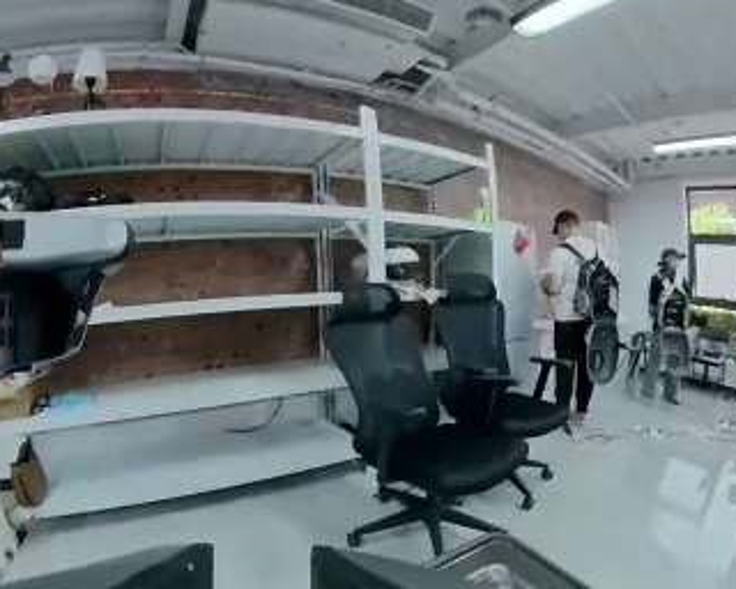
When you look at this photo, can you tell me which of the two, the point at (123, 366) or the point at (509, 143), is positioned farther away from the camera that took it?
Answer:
The point at (509, 143), I'd say.
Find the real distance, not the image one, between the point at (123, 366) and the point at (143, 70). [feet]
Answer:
My estimate is 6.2 ft.
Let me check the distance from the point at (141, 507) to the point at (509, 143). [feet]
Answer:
My estimate is 14.5 ft.
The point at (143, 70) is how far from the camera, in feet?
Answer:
It's about 5.9 ft away.
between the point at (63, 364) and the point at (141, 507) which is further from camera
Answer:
The point at (63, 364) is the farther one.
